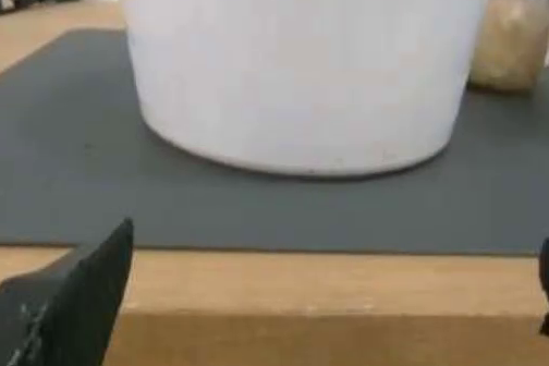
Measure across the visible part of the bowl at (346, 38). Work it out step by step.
Actual size ≈ 18.9 cm
Edge pixels: (122, 8), (472, 56)
Size in the image = √((472 − 122)² + (56 − 8)²) = 353 px
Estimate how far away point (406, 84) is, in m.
0.271
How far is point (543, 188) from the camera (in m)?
0.301
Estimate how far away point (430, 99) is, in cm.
28.5
